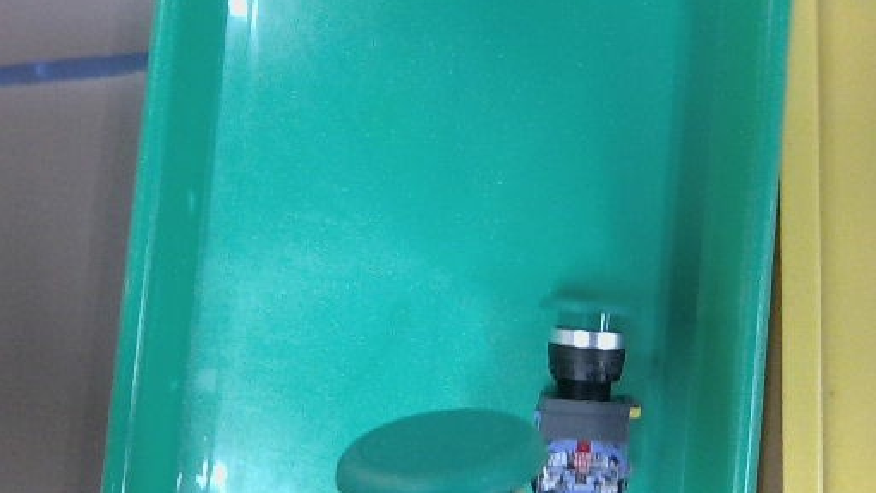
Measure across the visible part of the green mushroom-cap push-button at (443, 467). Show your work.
True span ~ 3.7 cm
Edges: (337, 467), (540, 467)
Apparent span = 540 - 337 = 203 px
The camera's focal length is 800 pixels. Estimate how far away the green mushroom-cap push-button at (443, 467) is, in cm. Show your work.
Distance from the camera = focal length * true span / apparent span = 800 * 3.7 / 203 = 14.6 cm
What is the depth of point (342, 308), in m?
0.34
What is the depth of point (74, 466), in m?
0.35
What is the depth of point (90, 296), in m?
0.35
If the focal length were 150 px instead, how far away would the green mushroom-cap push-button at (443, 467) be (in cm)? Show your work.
Distance from the camera = focal length * true span / apparent span = 150 * 3.7 / 203 = 2.7 cm
